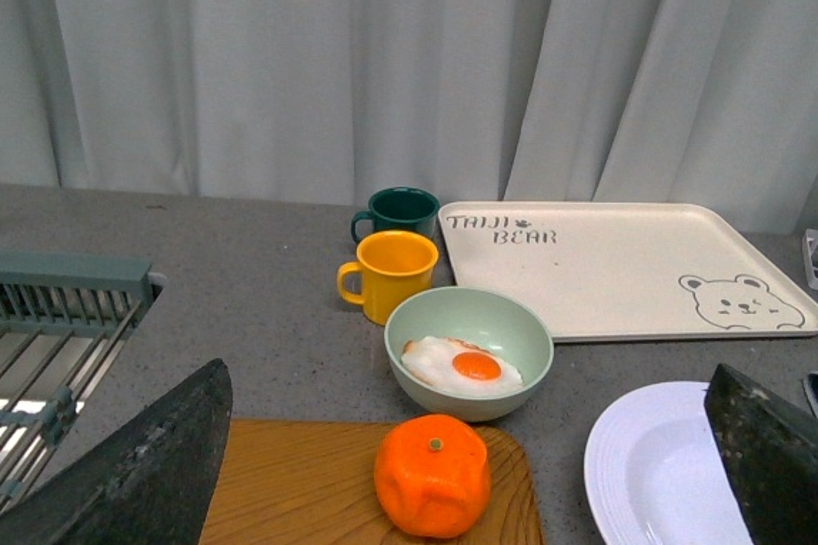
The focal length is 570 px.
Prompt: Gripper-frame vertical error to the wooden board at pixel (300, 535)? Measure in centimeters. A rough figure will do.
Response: For the arm to point straight at the wooden board at pixel (300, 535), its up/down shift in gripper coordinates is 25 centimeters down.

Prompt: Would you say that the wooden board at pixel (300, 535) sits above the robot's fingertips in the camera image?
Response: No.

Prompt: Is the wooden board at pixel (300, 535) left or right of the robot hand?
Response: To grasp the wooden board at pixel (300, 535), the jaws have to slide left.

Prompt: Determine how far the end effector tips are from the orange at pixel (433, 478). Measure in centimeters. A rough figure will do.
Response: Straight-line range from the fingertips to the orange at pixel (433, 478): 25 centimeters.

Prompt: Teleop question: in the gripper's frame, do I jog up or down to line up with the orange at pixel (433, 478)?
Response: For pointing at the orange at pixel (433, 478), the required vertical shift in the gripper's frame is down.

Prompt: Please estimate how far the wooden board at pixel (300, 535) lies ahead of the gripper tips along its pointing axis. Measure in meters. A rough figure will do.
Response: The remaining forward travel before the fingers are even with the wooden board at pixel (300, 535) is 0.15 meters.

